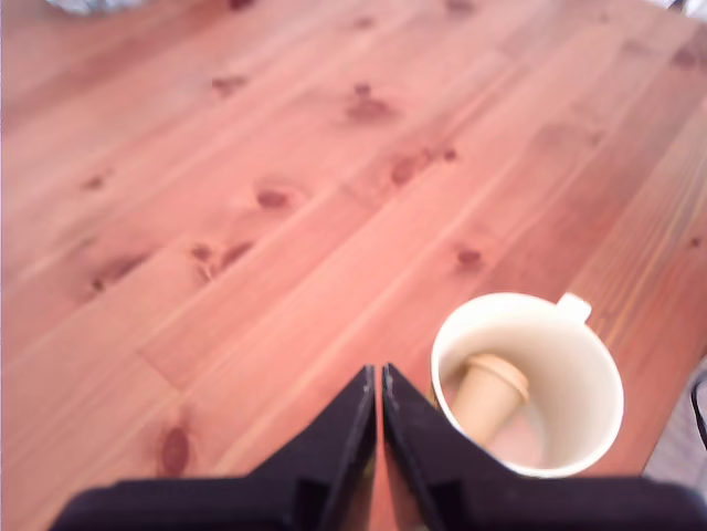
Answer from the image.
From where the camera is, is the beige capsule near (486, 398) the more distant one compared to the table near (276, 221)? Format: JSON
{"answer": false}
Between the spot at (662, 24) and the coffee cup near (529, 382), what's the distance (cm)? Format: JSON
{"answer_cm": 46.1}
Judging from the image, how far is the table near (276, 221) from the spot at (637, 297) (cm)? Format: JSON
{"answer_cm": 25.7}
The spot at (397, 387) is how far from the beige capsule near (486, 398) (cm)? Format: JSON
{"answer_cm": 16.4}
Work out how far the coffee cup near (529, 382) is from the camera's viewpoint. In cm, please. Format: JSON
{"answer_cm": 27.9}
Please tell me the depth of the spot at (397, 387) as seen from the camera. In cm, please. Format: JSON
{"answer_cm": 11.2}
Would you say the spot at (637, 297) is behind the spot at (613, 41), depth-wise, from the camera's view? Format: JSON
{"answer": false}
